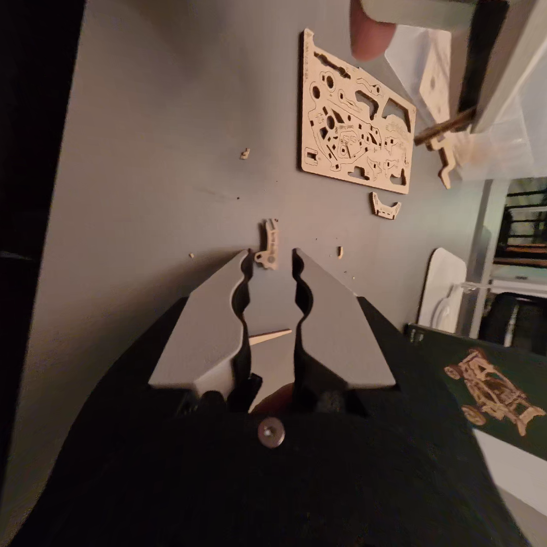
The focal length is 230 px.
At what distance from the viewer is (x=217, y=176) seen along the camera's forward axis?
136mm

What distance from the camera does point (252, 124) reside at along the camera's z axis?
0.145m

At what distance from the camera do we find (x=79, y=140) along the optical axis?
99 millimetres

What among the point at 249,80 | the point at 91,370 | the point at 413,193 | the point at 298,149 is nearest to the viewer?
the point at 91,370

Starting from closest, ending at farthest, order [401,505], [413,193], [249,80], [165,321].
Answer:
1. [401,505]
2. [165,321]
3. [249,80]
4. [413,193]

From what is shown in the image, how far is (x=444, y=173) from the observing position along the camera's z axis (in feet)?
1.044

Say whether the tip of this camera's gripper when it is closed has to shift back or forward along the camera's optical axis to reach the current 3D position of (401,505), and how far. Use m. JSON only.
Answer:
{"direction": "back", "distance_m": 0.112}

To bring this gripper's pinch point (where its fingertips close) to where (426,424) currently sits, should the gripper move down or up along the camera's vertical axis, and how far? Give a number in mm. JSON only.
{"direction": "down", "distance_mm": 51}

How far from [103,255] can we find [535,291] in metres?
4.078

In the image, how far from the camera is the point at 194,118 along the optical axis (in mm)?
125

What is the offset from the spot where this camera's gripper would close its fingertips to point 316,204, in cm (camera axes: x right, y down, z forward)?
(3.4, -4.1, 3.4)

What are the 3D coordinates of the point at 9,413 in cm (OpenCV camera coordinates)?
(-11.2, 5.9, 9.7)

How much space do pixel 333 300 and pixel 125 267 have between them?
0.333 ft

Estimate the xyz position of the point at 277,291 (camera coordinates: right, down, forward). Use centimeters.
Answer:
(0.3, 1.4, 17.4)

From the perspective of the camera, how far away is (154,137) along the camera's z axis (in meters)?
0.115

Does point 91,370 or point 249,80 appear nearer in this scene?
point 91,370

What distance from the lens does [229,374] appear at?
0.069 m

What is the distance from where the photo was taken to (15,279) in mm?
94

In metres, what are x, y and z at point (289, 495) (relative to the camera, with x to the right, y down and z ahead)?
(0.003, 0.040, 0.041)

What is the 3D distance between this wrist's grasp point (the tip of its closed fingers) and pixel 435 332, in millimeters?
252

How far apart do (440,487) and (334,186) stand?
193mm

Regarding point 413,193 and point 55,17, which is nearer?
point 55,17

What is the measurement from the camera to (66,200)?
3.89 inches

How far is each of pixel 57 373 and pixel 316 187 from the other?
19.2 centimetres

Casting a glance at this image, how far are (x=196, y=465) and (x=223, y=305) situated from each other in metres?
0.051

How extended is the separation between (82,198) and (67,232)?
16 millimetres

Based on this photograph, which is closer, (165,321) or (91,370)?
(165,321)
